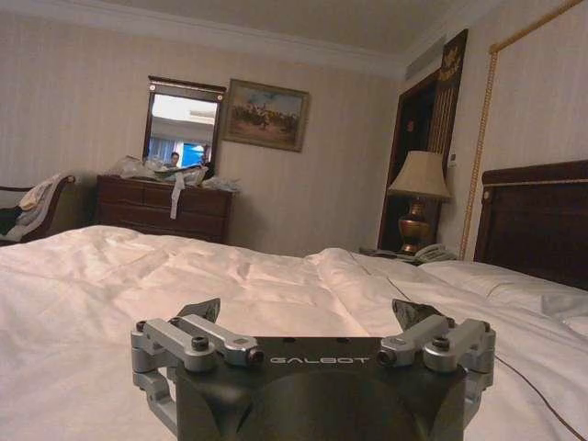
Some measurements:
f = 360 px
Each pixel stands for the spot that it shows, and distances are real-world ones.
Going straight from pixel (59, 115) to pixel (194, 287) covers 350 centimeters.
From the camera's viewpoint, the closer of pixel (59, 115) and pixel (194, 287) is pixel (194, 287).
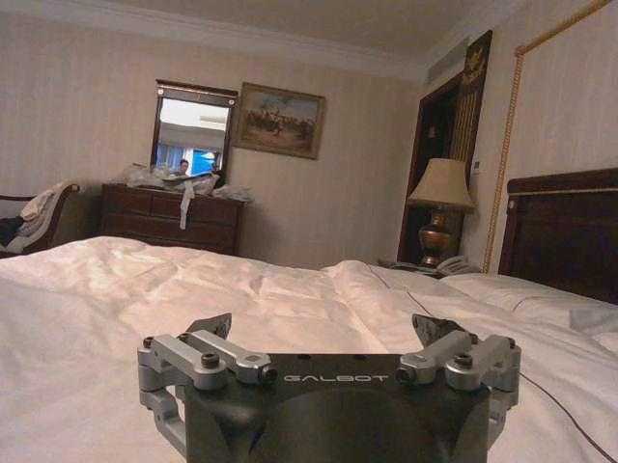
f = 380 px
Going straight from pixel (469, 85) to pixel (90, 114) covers 334 centimeters.
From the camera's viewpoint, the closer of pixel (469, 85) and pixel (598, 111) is pixel (598, 111).
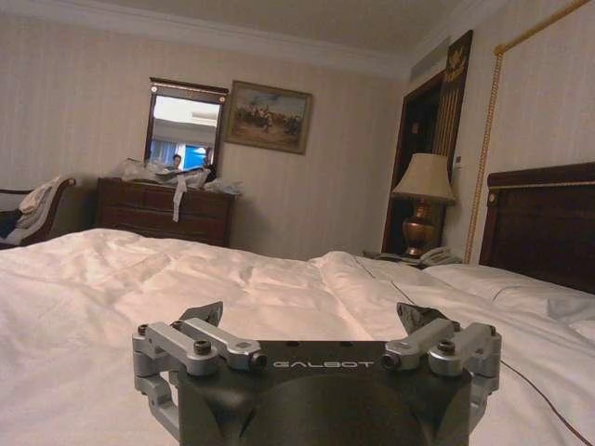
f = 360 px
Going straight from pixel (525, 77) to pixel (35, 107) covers 409 centimeters.
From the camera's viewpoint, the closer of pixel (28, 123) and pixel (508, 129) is pixel (508, 129).
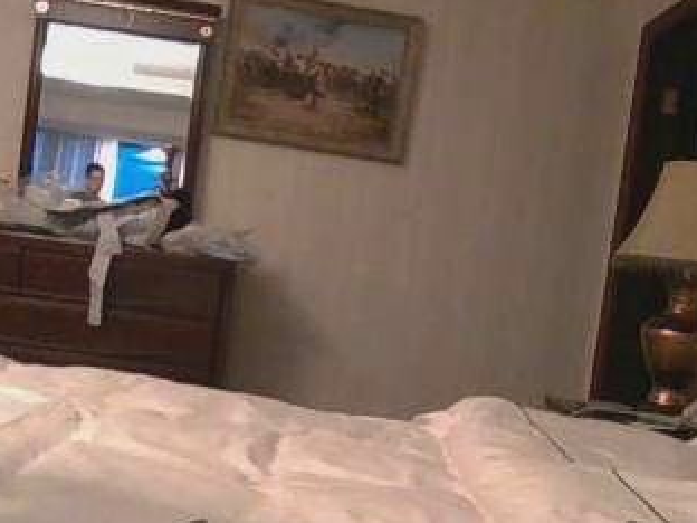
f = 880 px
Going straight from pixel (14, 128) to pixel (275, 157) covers 109 centimeters.
